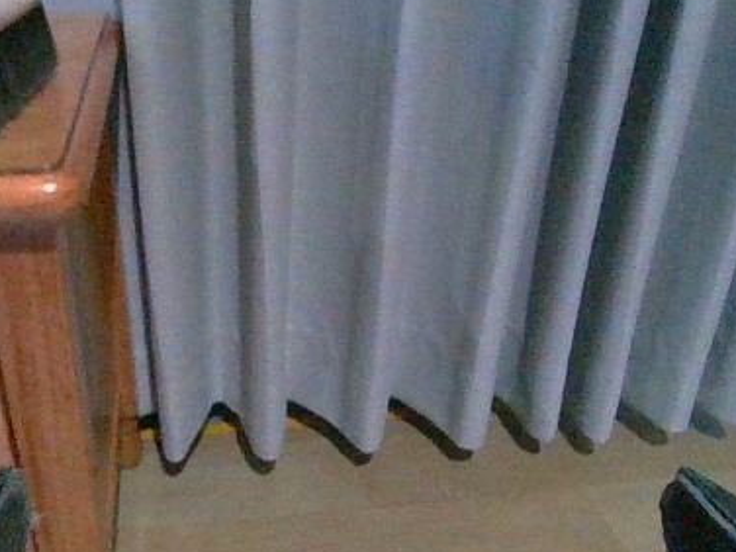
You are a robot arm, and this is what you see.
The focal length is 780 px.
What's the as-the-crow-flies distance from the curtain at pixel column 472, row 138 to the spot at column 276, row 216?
215 millimeters.
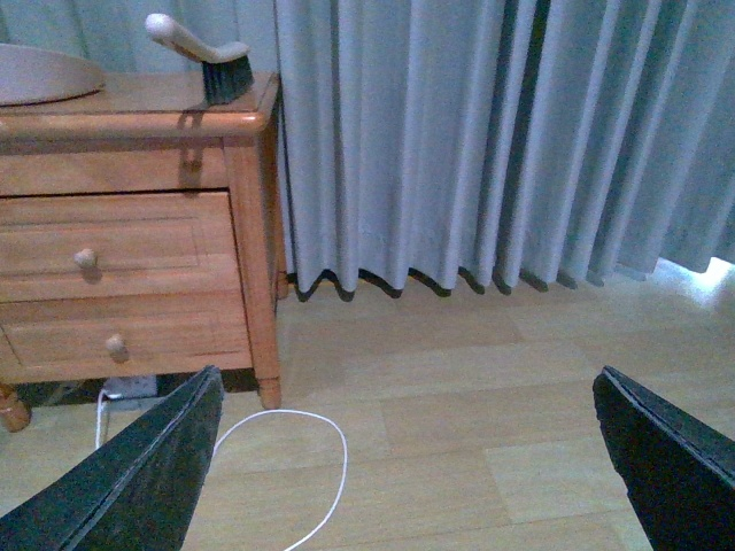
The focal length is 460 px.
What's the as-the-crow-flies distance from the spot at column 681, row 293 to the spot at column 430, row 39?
897 millimeters.
